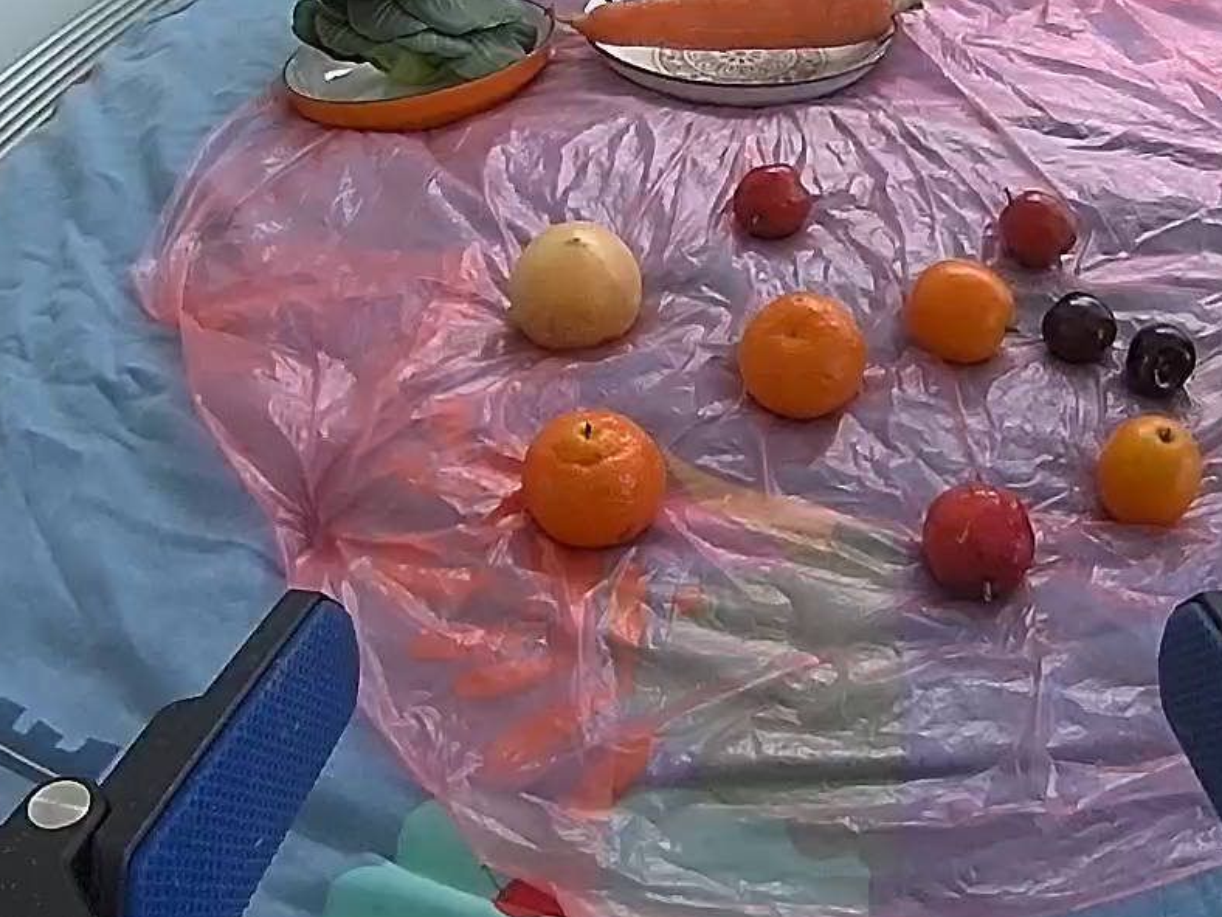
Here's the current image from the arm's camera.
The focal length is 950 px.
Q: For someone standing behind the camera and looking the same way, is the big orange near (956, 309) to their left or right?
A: right
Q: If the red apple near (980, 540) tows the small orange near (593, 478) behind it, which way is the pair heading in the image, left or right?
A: right
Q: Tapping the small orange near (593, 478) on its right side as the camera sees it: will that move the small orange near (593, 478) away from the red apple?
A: yes
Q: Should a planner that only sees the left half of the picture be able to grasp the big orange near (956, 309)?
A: no
